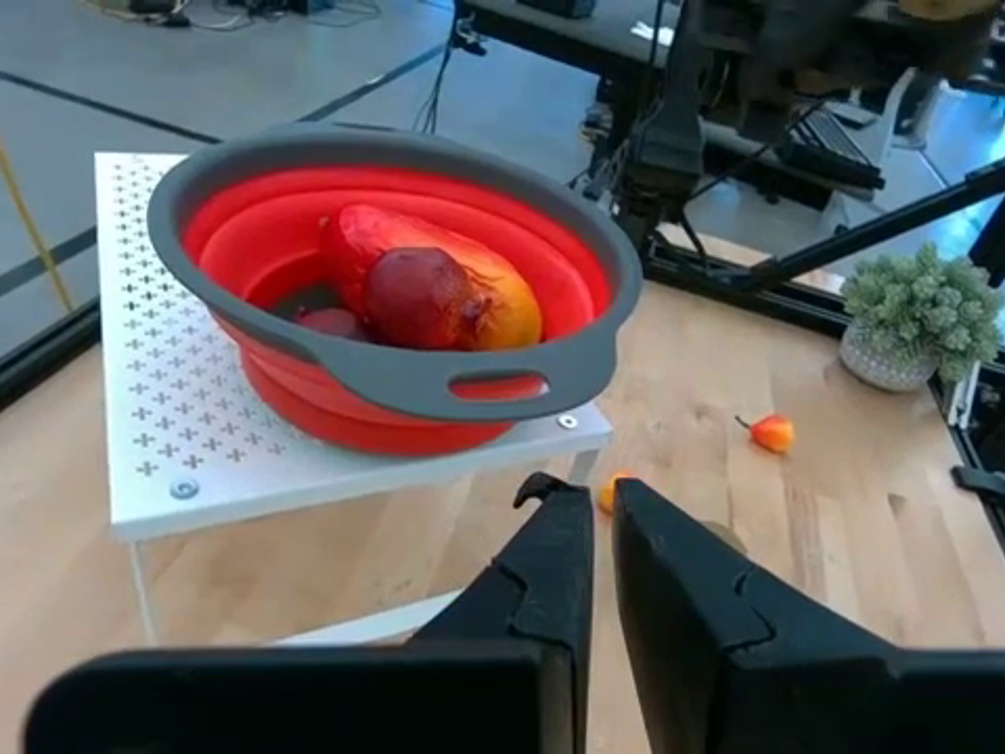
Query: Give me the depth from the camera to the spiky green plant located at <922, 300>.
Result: 62 cm
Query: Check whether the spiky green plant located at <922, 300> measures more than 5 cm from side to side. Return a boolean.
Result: true
